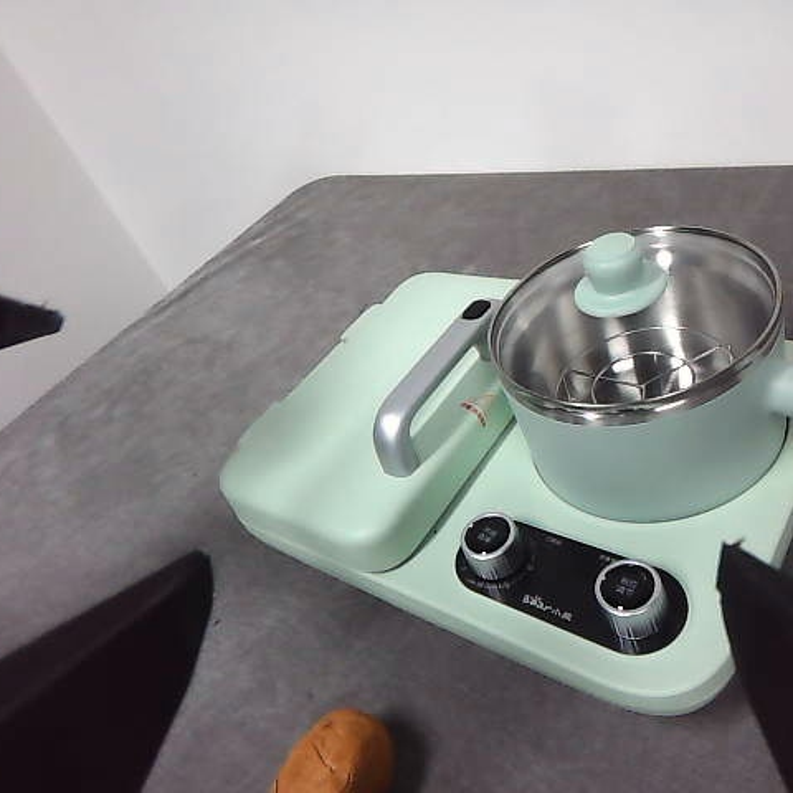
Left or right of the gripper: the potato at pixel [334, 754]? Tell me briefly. Going by the photo, left.
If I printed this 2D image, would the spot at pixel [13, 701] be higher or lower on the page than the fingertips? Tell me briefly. The spot at pixel [13, 701] is lower in the 2D image.
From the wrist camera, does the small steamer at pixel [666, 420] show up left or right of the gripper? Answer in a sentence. I'm going with right.
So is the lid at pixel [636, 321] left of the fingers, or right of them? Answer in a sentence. I'm going with right.
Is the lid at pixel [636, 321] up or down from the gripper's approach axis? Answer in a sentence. In gripper coordinates, pointing straight at the lid at pixel [636, 321] requires the gripper to move down.
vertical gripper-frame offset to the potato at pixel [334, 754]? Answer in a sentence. Moving 235 mm down aligns it.
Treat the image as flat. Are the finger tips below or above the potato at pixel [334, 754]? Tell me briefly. The finger tips appear above the potato at pixel [334, 754] in the image.
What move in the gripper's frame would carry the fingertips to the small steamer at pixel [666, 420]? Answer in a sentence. You'd move 97 mm right, 70 mm down and 226 mm forward.
